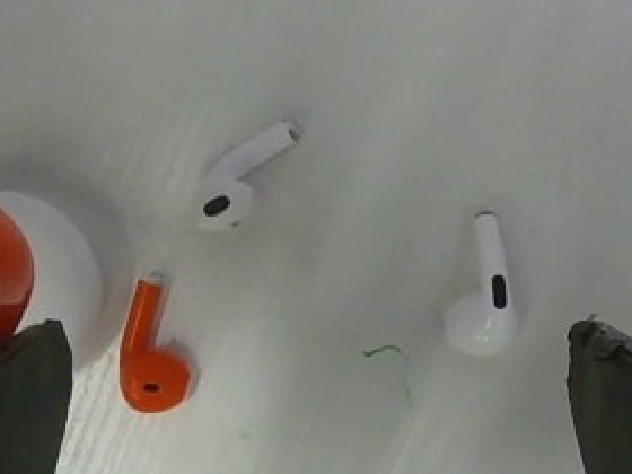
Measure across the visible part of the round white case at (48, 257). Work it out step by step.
Actual span ≈ 4.3 cm
Edges: (30, 195), (80, 362)
Span in pixels = √((80 − 30)² + (362 − 195)²) = 174 px
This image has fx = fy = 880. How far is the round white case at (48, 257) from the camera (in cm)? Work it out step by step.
Depth = focal length × actual span / span in pixels = 880 × 4.3 / 174 = 21.7 cm
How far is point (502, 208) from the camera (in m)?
0.212
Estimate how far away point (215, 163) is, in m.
0.218
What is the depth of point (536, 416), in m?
0.211
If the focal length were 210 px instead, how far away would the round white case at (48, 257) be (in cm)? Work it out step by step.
Depth = focal length × actual span / span in pixels = 210 × 4.3 / 174 = 5.2 cm
